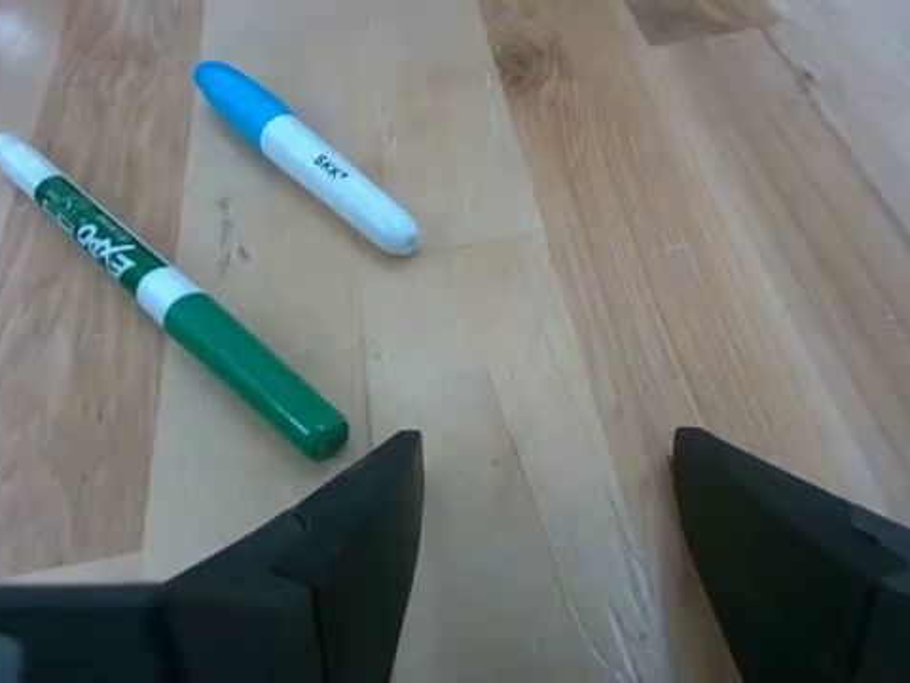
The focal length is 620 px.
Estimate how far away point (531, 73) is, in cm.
17.0
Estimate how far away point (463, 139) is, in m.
0.159
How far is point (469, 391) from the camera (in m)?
0.122
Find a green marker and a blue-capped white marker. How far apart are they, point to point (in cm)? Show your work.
Green marker: at (165, 295), depth: about 12.7 cm
Blue-capped white marker: at (308, 152), depth: about 14.5 cm
Offset across the image: about 4.3 cm
Depth offset = 14.5 - 12.7 = 1.8 cm
Distance = sqrt(offset across the image^2 + depth offset^2) = sqrt(4.3^2 + 1.8^2) = 4.7 cm
